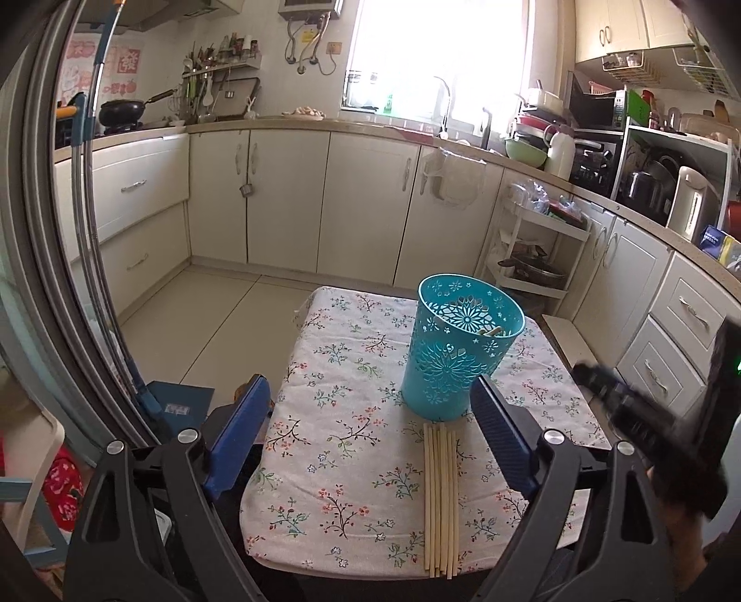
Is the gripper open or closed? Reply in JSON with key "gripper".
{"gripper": "open"}

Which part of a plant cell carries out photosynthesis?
The chloroplast

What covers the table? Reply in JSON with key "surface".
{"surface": "floral tablecloth"}

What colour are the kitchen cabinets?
Off-white

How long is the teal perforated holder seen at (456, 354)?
194 millimeters

